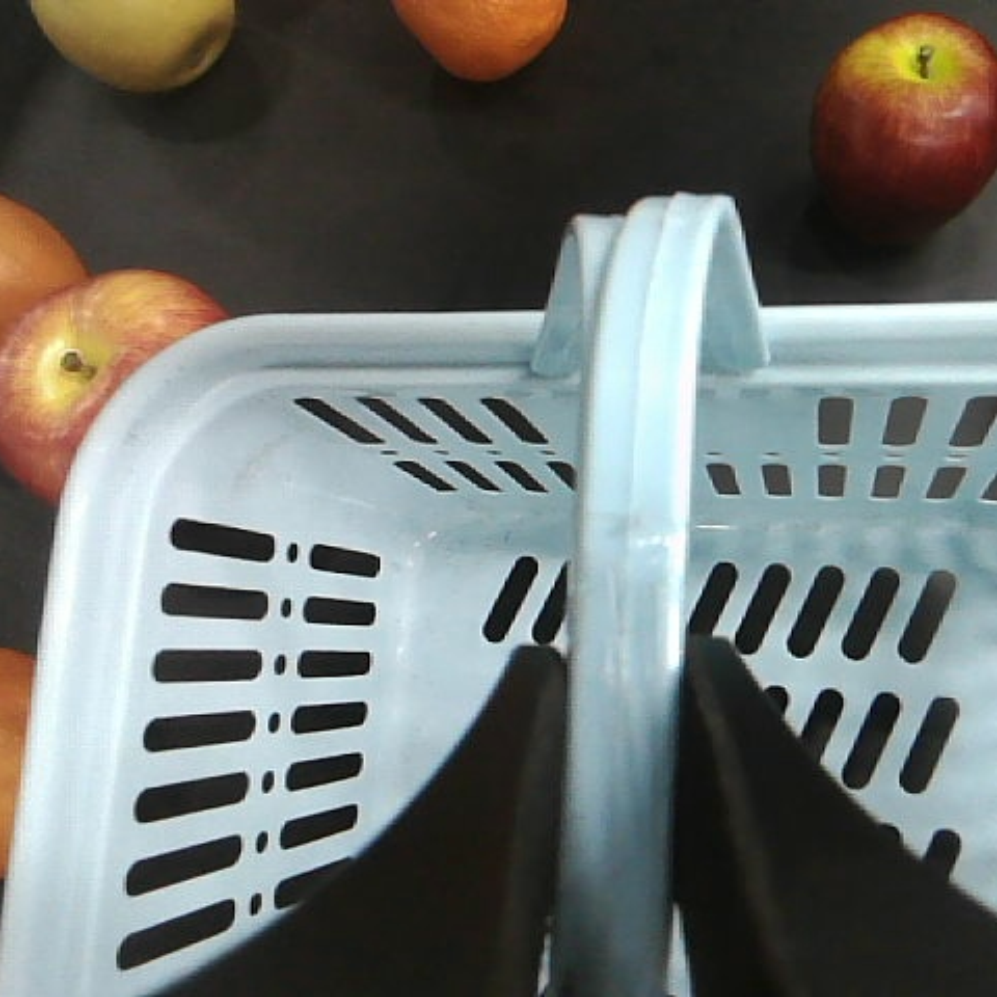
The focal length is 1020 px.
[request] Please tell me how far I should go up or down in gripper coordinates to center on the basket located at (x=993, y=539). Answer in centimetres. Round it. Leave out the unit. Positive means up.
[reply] -7
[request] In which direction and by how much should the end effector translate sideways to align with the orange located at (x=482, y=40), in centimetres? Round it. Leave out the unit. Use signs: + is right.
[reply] -5
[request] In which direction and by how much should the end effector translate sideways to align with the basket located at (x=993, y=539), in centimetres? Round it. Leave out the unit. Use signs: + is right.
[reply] +12
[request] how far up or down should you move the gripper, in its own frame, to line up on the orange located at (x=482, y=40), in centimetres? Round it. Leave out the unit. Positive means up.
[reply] +7
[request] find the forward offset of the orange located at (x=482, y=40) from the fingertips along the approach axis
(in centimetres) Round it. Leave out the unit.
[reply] 37
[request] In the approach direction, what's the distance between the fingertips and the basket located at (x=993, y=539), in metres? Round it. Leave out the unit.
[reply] 0.19
